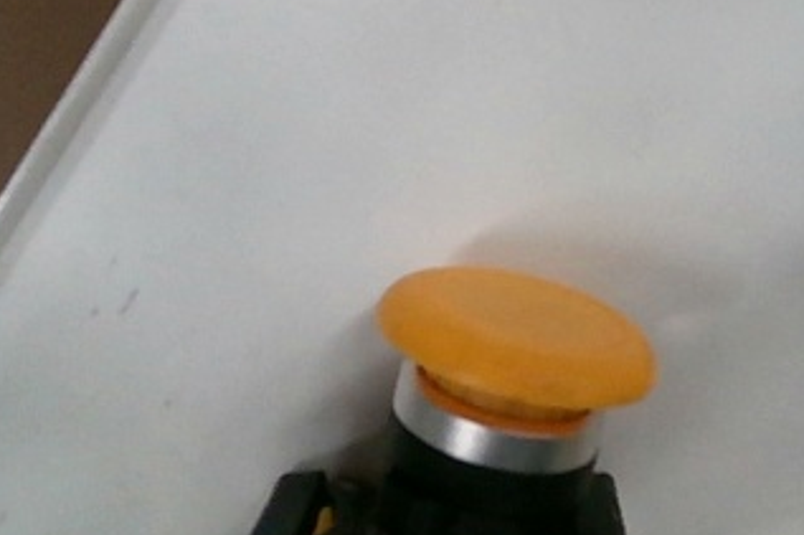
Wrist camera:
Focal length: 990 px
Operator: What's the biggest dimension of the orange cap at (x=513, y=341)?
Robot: Approx. 38 millimetres.
